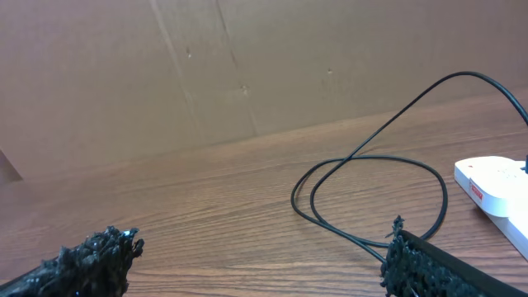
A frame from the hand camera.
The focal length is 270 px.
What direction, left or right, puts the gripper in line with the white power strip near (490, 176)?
right
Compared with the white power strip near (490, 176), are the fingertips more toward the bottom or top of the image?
bottom
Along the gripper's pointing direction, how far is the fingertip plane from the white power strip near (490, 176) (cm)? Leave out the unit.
17.9
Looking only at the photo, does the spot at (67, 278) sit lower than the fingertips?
yes
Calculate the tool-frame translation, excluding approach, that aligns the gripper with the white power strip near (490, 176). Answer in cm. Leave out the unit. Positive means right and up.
(24.8, -7.8)
